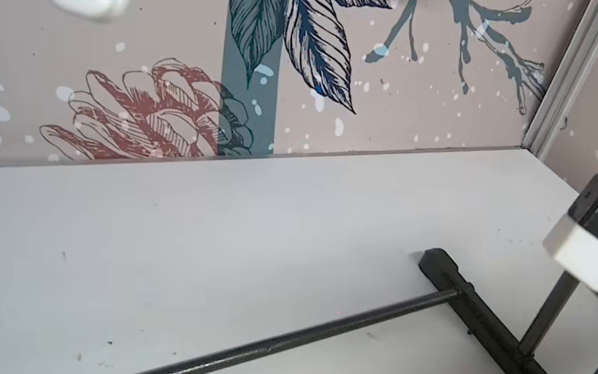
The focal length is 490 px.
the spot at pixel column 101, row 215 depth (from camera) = 56.0 cm
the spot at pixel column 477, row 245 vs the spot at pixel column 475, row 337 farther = The spot at pixel column 477, row 245
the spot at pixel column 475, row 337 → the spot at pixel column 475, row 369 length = 4.2 cm
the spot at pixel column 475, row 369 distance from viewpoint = 48.6 cm
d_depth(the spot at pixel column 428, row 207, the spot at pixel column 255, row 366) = 26.6 cm
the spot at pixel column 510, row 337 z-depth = 50.0 cm
